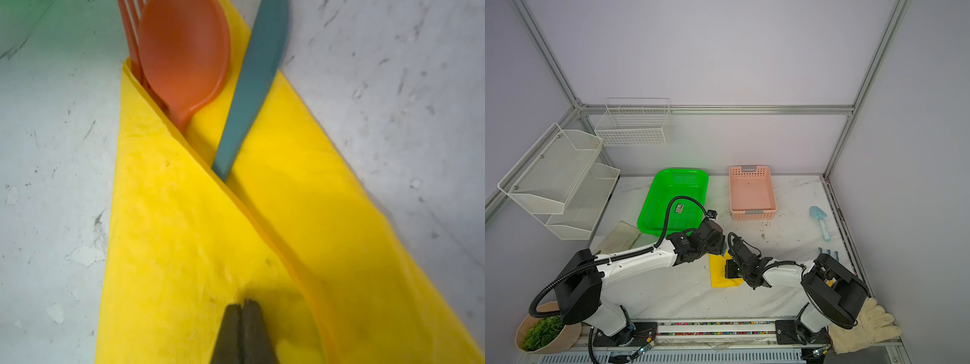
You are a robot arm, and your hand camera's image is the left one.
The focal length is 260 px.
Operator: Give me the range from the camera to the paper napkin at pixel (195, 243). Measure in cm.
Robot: Looks like 10.4 centimetres.
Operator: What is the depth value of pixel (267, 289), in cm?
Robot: Close to 9.2 centimetres.
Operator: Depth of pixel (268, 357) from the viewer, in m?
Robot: Roughly 0.071 metres.
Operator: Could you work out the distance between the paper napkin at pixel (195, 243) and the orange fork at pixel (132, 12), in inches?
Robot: 3.8 inches
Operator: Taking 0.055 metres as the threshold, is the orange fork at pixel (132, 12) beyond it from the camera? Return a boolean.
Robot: True
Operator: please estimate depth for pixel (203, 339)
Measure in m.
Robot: 0.104 metres from the camera.
